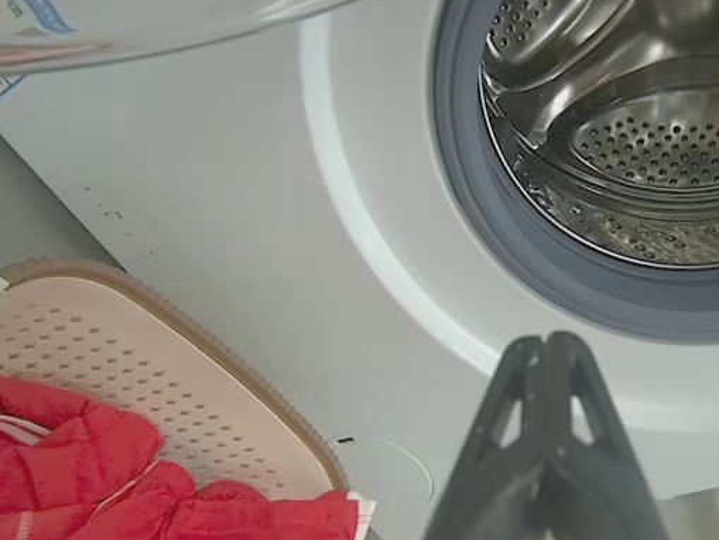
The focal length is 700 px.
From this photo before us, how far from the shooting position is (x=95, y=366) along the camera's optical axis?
0.534 meters

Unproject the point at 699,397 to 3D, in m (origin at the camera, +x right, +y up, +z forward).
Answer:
(0.264, -0.101, 0.501)

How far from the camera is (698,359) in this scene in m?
0.487

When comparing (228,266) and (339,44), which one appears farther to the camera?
(228,266)

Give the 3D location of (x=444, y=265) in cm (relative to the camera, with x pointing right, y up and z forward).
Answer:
(6.2, 0.4, 52.3)

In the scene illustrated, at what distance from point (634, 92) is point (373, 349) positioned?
1.480 ft

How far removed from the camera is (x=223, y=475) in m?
0.582

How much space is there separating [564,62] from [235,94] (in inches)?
17.38

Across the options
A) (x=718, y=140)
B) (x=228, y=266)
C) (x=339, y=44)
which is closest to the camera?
(x=339, y=44)

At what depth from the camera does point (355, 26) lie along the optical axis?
1.491 feet

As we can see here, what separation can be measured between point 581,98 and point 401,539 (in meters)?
0.540

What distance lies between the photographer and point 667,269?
503mm

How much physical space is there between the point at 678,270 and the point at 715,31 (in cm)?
36.3

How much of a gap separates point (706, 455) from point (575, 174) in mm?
424

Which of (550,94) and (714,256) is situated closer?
(714,256)

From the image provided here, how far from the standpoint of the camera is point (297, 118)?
0.484m

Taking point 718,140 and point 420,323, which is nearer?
point 420,323

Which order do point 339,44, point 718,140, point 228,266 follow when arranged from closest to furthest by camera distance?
point 339,44 < point 228,266 < point 718,140

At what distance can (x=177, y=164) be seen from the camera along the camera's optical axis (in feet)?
1.784

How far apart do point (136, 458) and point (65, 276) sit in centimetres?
15.5

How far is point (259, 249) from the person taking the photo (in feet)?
1.833

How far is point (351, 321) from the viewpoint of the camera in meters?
0.567

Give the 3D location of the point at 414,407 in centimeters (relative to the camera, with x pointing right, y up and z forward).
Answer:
(4.5, -11.8, 59.6)
